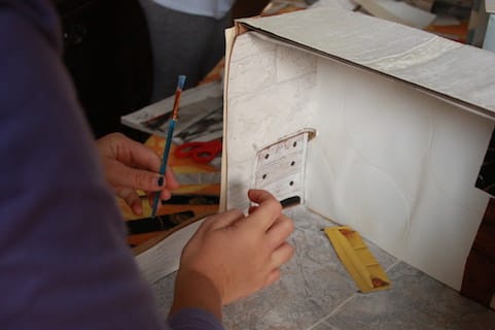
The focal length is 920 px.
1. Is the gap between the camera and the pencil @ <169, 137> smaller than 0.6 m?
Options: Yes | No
No
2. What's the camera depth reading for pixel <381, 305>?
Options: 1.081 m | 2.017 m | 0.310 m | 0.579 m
1.081 m
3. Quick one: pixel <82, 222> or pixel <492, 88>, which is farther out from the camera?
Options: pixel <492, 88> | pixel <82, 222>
pixel <492, 88>
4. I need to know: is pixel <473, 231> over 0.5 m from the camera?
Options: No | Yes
Yes
